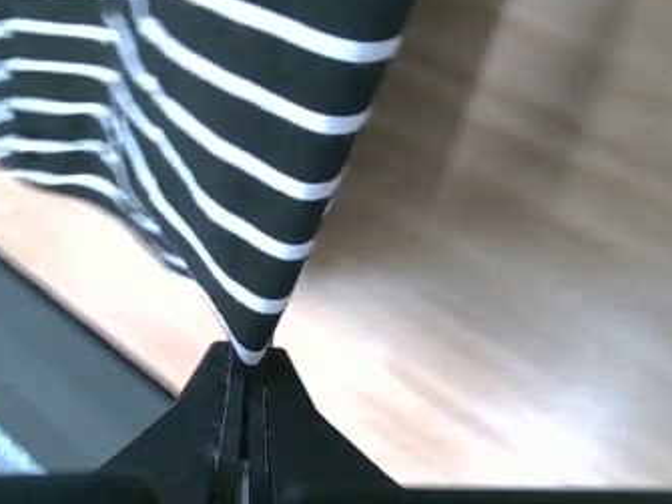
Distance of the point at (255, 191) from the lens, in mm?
129
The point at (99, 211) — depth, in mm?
216
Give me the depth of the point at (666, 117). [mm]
115
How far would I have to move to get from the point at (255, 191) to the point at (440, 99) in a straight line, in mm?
35
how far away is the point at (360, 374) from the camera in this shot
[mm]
181
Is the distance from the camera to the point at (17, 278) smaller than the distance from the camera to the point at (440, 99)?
No.
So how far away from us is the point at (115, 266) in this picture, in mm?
225
